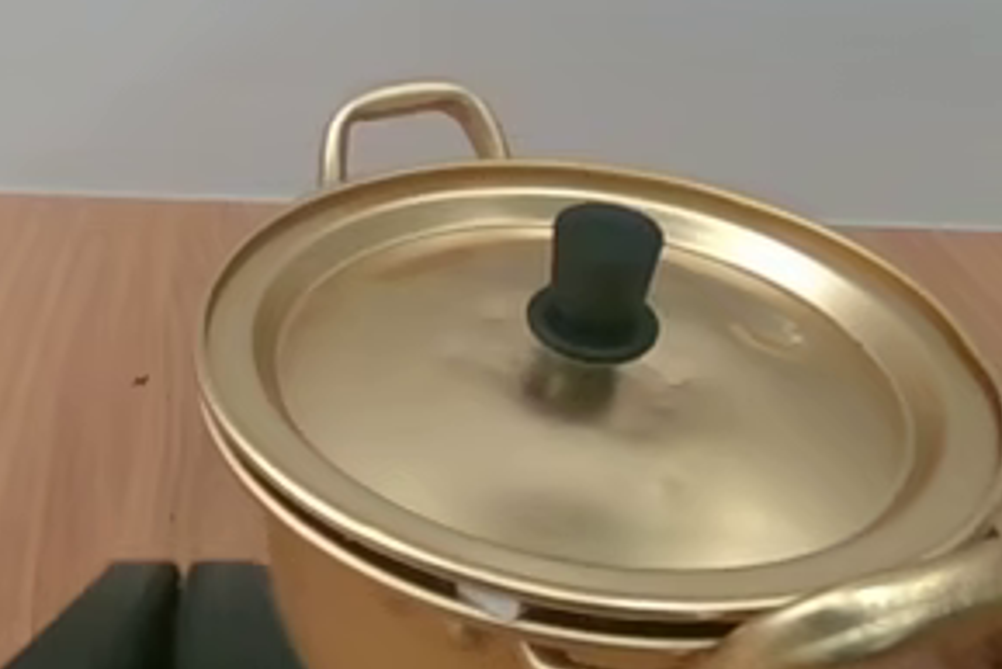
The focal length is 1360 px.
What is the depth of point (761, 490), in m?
0.252
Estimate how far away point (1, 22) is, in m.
0.465
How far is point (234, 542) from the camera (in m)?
0.339
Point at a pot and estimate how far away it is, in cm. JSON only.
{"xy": [587, 653], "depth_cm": 22.5}
